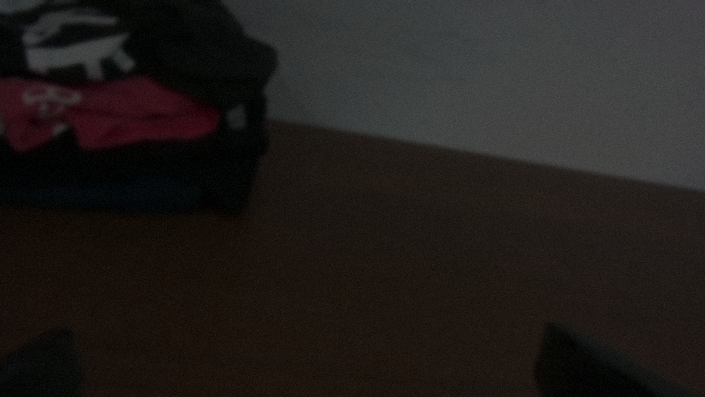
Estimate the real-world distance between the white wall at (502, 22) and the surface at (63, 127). That's roughly 48.0 centimeters.
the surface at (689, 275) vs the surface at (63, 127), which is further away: That would be the surface at (689, 275).
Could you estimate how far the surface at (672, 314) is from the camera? 43.0 centimeters or so.
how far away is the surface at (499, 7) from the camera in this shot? I'd estimate 55.5 centimeters.
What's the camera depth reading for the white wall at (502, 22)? 56.4 centimeters or so.
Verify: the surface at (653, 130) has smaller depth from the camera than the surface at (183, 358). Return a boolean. False
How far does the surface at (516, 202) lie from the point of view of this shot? That's 55.0 centimeters.
